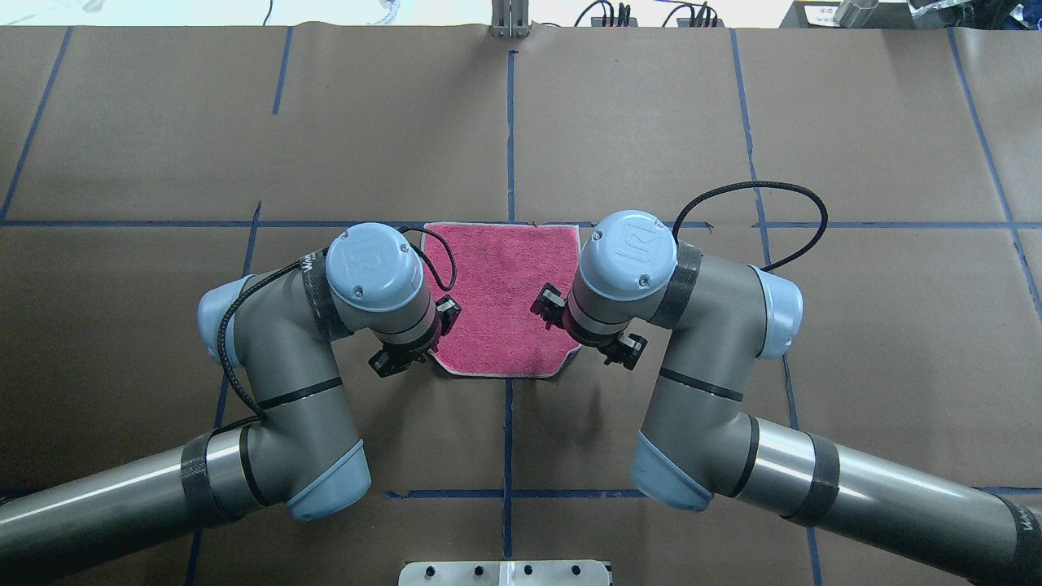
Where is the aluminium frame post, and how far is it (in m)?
(510, 18), 0.991 m
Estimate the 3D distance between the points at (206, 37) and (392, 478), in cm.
85.7
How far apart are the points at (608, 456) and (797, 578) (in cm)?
27.5
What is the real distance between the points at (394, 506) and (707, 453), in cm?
44.9
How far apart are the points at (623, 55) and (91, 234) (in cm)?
92.5
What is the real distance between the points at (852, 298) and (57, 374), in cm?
115.8
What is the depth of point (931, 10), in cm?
115.1
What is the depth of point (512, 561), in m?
0.710
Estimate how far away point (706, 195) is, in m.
0.912
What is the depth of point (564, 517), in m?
0.744
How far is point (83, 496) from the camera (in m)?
0.461
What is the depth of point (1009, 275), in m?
0.872
